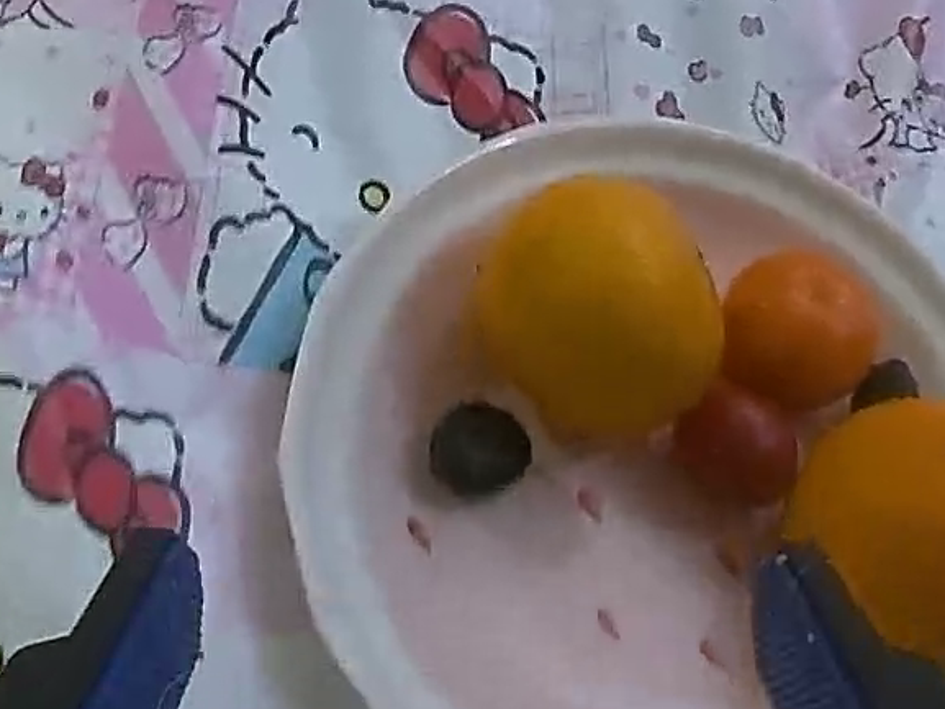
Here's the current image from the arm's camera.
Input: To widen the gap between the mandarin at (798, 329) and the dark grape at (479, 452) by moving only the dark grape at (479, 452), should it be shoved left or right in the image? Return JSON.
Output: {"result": "left"}
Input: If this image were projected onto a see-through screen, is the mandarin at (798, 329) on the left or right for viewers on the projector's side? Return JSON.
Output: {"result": "right"}
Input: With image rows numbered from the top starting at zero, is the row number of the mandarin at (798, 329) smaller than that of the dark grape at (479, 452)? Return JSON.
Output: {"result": "yes"}
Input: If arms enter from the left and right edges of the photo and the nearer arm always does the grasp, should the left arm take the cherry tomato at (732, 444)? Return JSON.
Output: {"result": "no"}
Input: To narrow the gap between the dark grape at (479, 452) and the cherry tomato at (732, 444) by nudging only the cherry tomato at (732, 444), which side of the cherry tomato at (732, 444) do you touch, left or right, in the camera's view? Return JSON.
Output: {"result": "right"}
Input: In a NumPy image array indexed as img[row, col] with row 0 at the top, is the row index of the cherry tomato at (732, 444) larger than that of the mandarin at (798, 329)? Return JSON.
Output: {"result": "yes"}
